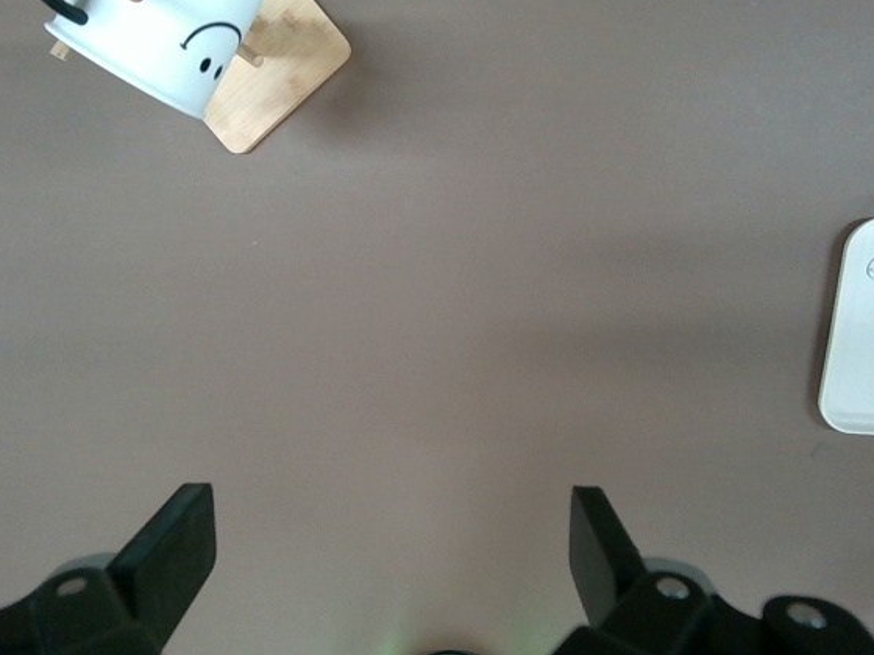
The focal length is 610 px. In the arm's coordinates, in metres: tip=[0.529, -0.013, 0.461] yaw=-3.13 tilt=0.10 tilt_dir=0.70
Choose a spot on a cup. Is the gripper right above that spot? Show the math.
Cup: pixel (170, 42)
Where the gripper would land: (456, 281)
Error right in the image ≈ -0.142 m
Error up in the image ≈ 0.172 m
Image right, in the arm's axes = (cos(yaw), sin(yaw)) = (cos(-3.13), sin(-3.13)) = (-1.000, -0.012)
Image up, in the arm's axes = (-sin(yaw), cos(yaw)) = (0.012, -1.000)
Move = error right × image right + error up × image up = -0.142 × (-1.000, -0.012) + 0.172 × (0.012, -1.000) = (0.144, -0.170) m
New position = tip + move = (0.529, -0.013) + (0.144, -0.170) = (0.673, -0.183) m
Distance to move = √(0.144² + (-0.170)²) = 0.223 m
Lined up (within 0.02 m)? 0.223 ≥ 0.02, so no
